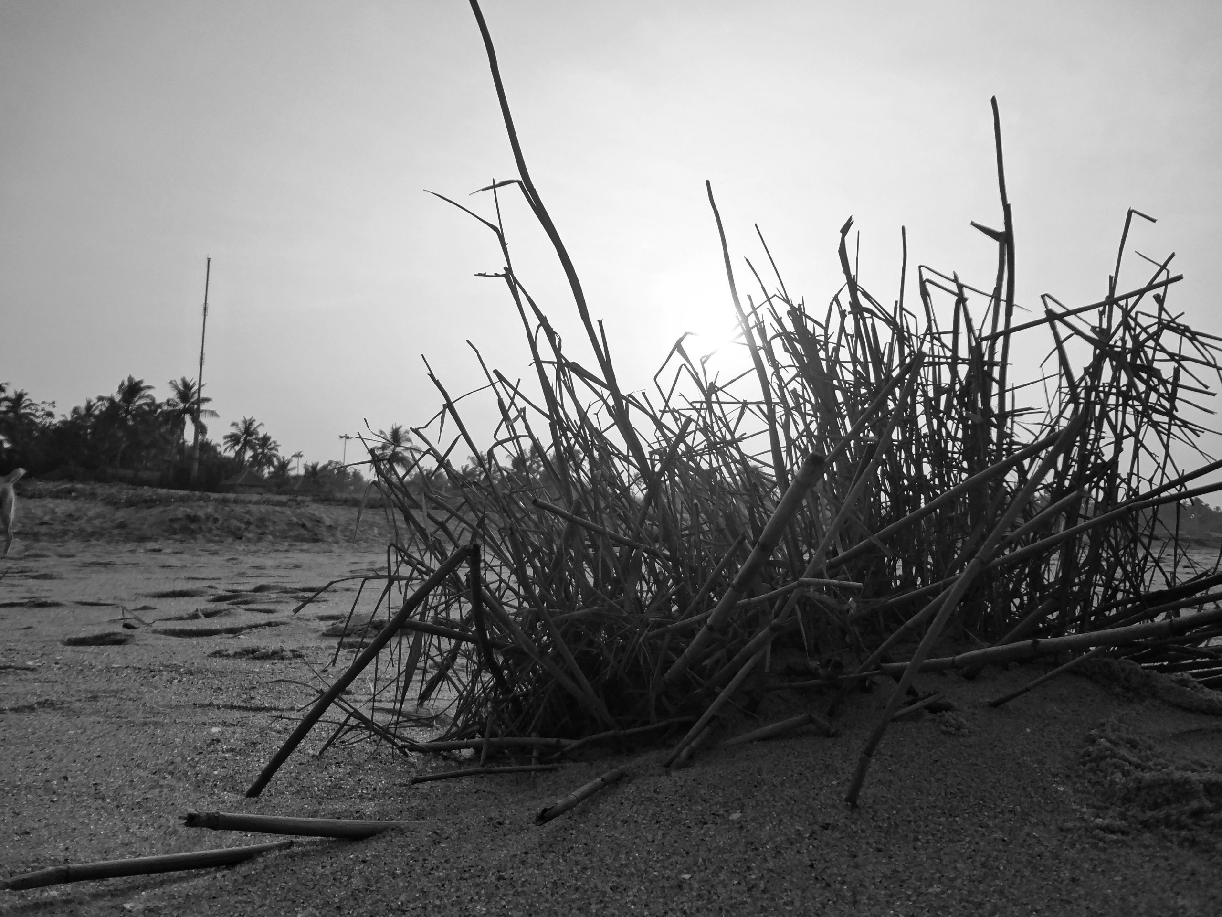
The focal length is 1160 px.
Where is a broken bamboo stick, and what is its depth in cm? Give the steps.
Pixel: (356, 668)
Edge pixels: (246, 793), (463, 548)
Size in the image = √((463 - 246)² + (793 - 548)²) = 327 px
True size ≈ 28.3 cm
Distance from the camera = focal length × true size / size in the image = 1160 × 28.3 / 327 = 100.4 cm
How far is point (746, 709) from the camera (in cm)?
111.4
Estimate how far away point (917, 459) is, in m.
1.21
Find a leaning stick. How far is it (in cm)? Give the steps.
Pixel: (954, 601)
Edge pixels: (845, 798), (1079, 410)
Size in the image = √((1079 - 845)² + (798 - 410)²) = 453 px
True size ≈ 33.6 cm
Distance from the camera = focal length × true size / size in the image = 1160 × 33.6 / 453 = 86.0 cm
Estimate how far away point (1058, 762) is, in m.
0.95
